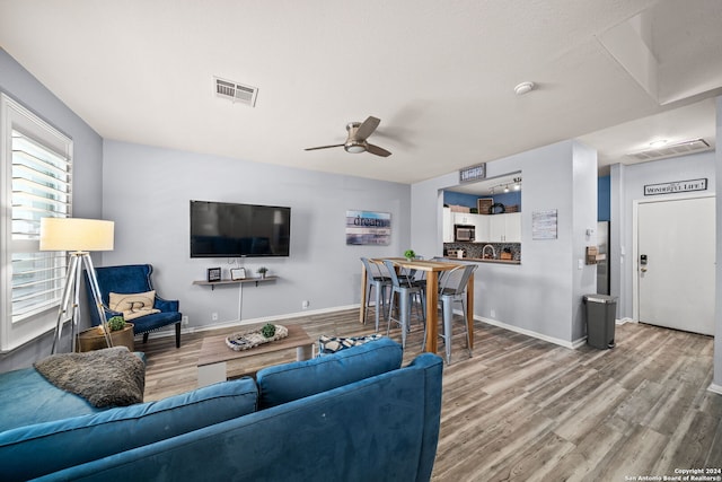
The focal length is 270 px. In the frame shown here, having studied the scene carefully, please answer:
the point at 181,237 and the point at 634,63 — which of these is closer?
the point at 634,63

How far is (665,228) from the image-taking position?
410 cm

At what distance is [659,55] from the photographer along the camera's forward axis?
6.88 feet

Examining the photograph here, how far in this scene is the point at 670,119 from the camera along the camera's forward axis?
2.80m

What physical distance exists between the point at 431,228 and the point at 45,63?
5.26 meters

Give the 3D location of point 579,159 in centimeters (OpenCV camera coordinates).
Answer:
(281, -105, 343)

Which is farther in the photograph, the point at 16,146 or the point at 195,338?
the point at 195,338

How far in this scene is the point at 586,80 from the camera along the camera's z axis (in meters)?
2.15

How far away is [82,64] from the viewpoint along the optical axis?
2021 millimetres

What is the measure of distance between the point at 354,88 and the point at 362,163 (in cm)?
214

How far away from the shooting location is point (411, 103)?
2.53 m

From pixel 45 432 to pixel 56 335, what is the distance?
2167 mm

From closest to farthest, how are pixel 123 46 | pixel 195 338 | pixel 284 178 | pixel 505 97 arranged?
pixel 123 46 → pixel 505 97 → pixel 195 338 → pixel 284 178

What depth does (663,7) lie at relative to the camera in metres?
1.65

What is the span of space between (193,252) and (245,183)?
4.27 feet

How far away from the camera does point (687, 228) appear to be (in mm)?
3916

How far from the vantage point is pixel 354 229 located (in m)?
5.25

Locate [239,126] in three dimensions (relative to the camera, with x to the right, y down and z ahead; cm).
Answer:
(-139, -131, 306)

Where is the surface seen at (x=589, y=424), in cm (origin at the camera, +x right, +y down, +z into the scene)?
(171, 137, 199)

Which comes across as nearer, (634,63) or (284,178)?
(634,63)

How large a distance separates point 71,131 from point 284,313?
3.41m

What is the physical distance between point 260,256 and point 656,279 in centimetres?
628

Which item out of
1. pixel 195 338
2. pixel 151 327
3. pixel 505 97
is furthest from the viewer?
pixel 195 338
